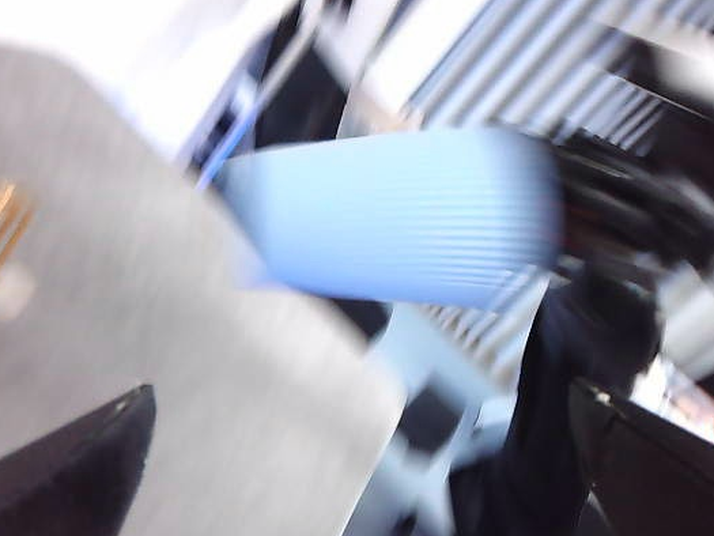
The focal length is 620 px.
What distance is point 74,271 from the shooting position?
68.4cm

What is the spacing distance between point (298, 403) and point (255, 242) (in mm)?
553

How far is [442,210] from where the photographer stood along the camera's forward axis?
0.782 ft

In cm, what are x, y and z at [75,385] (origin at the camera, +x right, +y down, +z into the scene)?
(-25.9, 10.9, 57.3)

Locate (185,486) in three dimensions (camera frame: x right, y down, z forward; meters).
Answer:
(-0.158, 0.202, 0.571)

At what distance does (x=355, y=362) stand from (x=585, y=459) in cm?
84.8

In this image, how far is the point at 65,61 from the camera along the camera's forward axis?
0.94m

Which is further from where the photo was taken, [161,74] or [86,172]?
[161,74]

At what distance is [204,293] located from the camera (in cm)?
81.8

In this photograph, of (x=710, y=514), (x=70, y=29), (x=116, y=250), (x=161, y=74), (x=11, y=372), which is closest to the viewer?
(x=710, y=514)

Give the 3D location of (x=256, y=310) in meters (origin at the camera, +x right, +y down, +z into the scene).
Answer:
(-0.143, 0.061, 0.876)

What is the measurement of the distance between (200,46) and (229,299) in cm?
52.7

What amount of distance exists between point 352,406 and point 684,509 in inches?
30.97

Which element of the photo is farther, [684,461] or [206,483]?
[206,483]

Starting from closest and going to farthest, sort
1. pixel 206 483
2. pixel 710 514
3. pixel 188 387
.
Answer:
pixel 710 514, pixel 206 483, pixel 188 387

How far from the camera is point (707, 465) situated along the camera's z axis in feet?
0.30

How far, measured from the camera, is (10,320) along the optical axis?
58.0 cm

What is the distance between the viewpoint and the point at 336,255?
9.87 inches

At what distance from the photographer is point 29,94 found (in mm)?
847

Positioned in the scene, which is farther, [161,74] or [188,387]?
[161,74]

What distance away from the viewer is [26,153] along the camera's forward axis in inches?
29.37

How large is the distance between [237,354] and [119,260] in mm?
181

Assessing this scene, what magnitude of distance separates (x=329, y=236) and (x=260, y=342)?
59.4 centimetres
